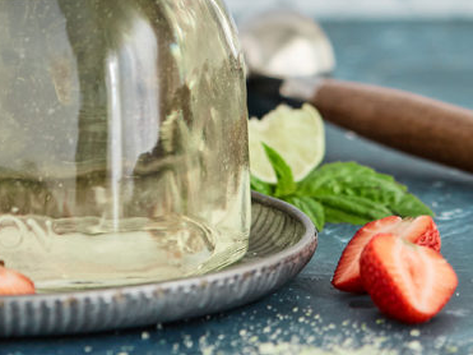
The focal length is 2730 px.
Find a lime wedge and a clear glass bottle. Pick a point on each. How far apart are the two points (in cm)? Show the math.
Lime wedge: pixel (287, 141), depth: about 103.1 cm
Clear glass bottle: pixel (45, 72), depth: about 86.5 cm
Difference in the image plane: about 10.3 cm
Depth difference = 103.1 - 86.5 = 16.6 cm
Distance = sqrt(difference in the image plane^2 + depth difference^2) = sqrt(10.3^2 + 16.6^2) = 19.5 cm
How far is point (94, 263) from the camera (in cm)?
85.9
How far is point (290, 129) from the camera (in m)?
1.036
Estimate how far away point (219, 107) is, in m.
0.892
